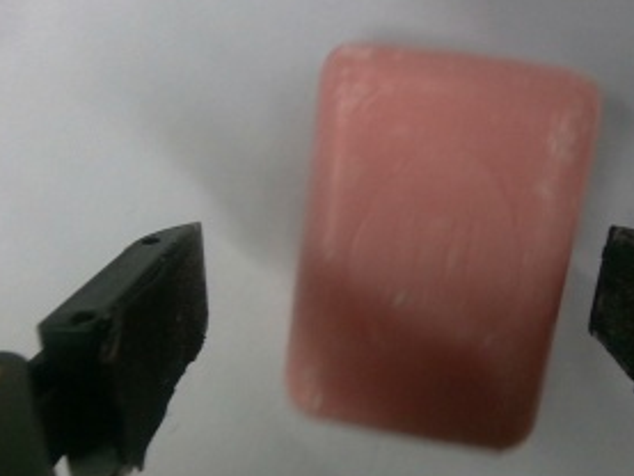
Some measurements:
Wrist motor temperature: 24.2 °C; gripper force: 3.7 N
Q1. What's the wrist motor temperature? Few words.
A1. 24.2 °C

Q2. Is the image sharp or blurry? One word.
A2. Blurry

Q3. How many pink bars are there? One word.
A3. One

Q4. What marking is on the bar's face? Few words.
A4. A faint oval imprint

Q5. how far away is the white counter @ (37,94) from the spot at (56,426)
Use centimetres.
A5. 9.9cm.

Q6. Depth of the pink soap bar @ (442,241) from the viewer? Use centimetres.
A6. 9.2cm.

